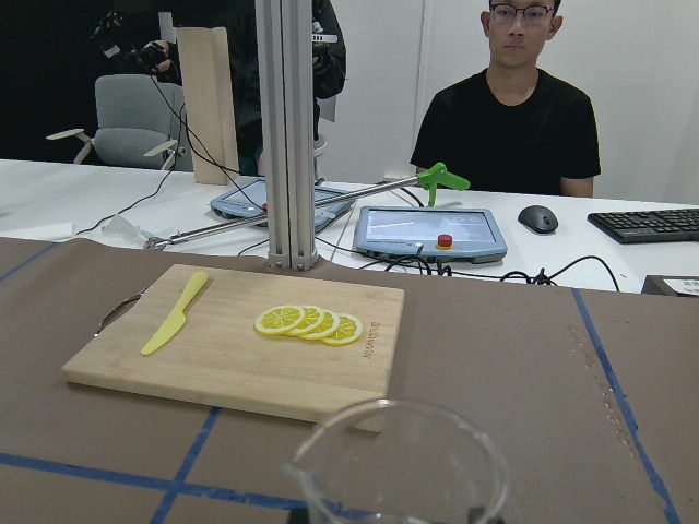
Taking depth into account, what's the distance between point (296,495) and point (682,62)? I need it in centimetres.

264.6 cm or so.

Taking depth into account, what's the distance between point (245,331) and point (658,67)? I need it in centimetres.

248.7 cm or so.

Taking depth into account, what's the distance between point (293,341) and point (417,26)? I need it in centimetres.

216.9 cm or so.

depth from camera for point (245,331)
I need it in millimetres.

I'd estimate 579 mm.

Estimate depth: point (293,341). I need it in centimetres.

Depth: 56.3 cm.

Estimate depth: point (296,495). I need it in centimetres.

Somewhere near 40.9 cm.

